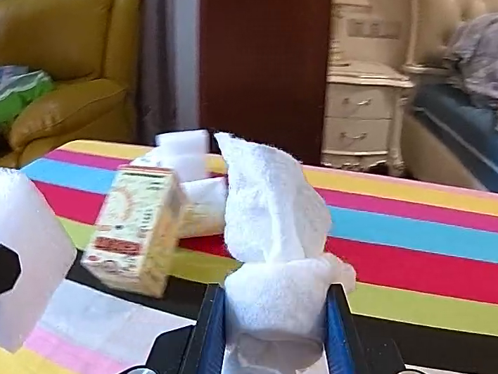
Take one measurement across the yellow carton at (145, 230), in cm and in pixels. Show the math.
True size ≈ 6.8 cm
Endpoints: (98, 217), (178, 239)
Size in pixels = √((178 − 98)² + (239 − 217)²) = 83 px
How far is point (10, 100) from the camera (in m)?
1.24
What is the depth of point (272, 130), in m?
0.90
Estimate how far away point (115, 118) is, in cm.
144.7
